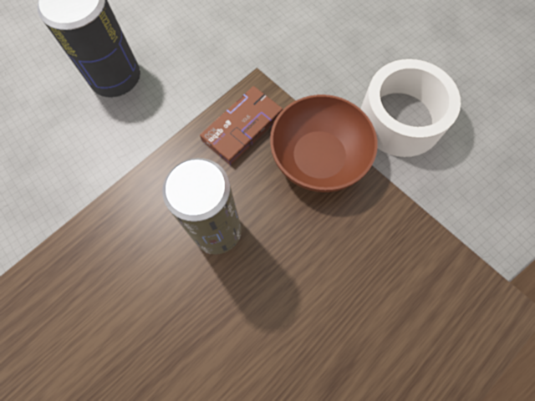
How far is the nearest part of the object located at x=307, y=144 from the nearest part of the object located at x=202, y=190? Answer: 6.3 centimeters.
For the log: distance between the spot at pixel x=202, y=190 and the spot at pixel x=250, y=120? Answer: 18.0 centimeters.
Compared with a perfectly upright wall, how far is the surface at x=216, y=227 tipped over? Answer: 0 degrees.
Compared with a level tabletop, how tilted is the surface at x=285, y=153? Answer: 40 degrees.
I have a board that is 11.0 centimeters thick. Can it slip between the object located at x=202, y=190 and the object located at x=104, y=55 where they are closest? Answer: Yes.
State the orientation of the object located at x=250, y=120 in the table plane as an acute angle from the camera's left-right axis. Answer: 47 degrees.
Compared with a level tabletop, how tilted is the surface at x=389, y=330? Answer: 0 degrees.
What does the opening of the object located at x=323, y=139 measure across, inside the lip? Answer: 11.0 centimeters.
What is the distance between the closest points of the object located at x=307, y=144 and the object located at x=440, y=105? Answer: 0.4 centimeters.
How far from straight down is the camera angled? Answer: 19 degrees.
